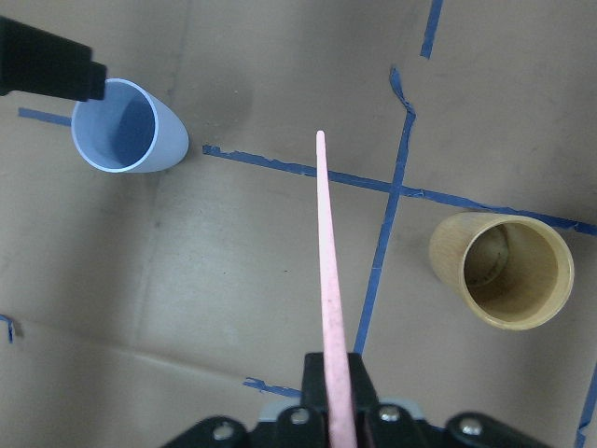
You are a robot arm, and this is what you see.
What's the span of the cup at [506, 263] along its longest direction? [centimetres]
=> 11.9cm
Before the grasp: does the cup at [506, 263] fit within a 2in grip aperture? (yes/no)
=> no
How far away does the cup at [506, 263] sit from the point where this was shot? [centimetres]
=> 41.9cm
